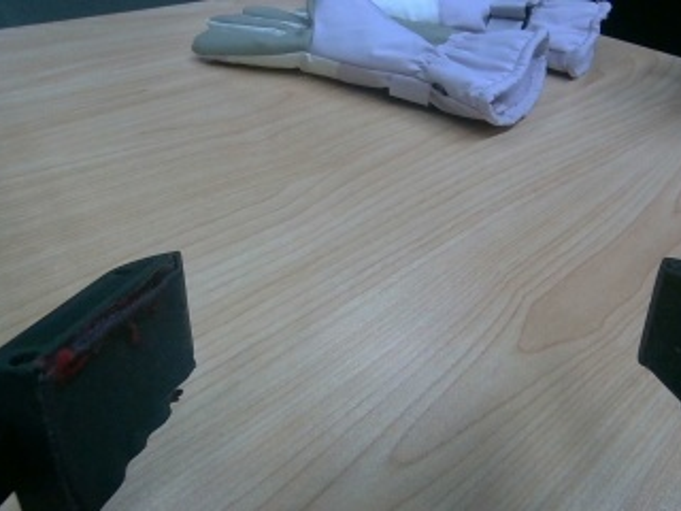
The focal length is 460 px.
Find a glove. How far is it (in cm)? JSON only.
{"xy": [471, 73], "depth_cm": 26.2}
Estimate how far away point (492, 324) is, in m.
0.164
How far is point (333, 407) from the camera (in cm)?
13.7
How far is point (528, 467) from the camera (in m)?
0.126
